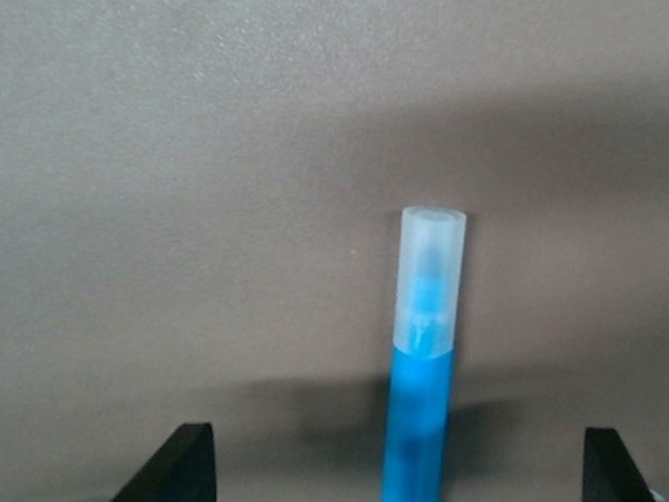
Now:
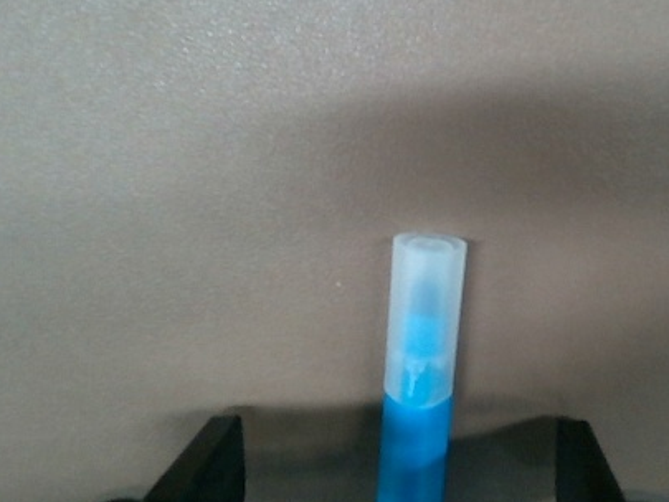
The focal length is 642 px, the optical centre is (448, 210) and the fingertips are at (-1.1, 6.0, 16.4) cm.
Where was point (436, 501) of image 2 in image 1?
[437, 466]
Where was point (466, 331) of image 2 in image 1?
[466, 294]
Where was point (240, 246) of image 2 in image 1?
[266, 218]
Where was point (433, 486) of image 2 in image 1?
[435, 451]
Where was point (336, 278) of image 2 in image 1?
[351, 246]
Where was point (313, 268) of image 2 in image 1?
[330, 238]
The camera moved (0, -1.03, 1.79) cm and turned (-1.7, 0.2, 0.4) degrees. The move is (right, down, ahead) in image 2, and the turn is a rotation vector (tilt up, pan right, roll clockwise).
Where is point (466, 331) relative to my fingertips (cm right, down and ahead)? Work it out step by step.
In image 1: (466, 294)
Lens distortion: small
Without the rotation = (466, 294) rotated by (1.7, -0.2, -0.4) degrees = (464, 275)
Disparity in y = 275 − 331 = -56 px
Pixels from centre = 275 − 210 = 65 px
Depth = (focal length × move down − pixels from centre × move ahead) ÷ disparity = (642 × (-1.03) − 65 × 1.79) ÷ (-56) = (-661.26 − 116.35) ÷ (-56) = -777.61 ÷ (-56) = 13.9 cm
Right of the camera = (x − centre x) × depth ÷ focal length = (466 − 448) × 13.9 ÷ 642 = 0.4 cm
Down from the camera = (y − centre y) × depth ÷ focal length = (331 − 210) × 13.9 ÷ 642 = 2.6 cm
From the fingertips = (right, down, depth) − fingertips = (0.4, 2.6, 13.9) − (-1.1, 6.0, 16.4) = (1.5, -3.4, -2.5) cm
Between the fingers? no
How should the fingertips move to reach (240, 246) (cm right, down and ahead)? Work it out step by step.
In image 1: (266, 218)
Lens distortion: small
Without the rotation = (266, 218) rotated by (1.7, -0.2, -0.4) degrees = (264, 200)
Disparity in y = 200 − 246 = -46 px
Pixels from centre = 200 − 210 = -10 px
Depth = (focal length × move down − pixels from centre × move ahead) ÷ disparity = (642 × (-1.03) − (-10) × 1.79) ÷ (-46) = (-661.26 − (-17.9)) ÷ (-46) = -643.36 ÷ (-46) = 14.0 cm
Right of the camera = (x − centre x) × depth ÷ focal length = (240 − 448) × 14.0 ÷ 642 = -4.5 cm
Down from the camera = (y − centre y) × depth ÷ focal length = (246 − 210) × 14.0 ÷ 642 = 0.8 cm
From the fingertips = (right, down, depth) − fingertips = (-4.5, 0.8, 14.0) − (-1.1, 6.0, 16.4) = (-3.4, -5.2, -2.4) cm
Between the fingers? no
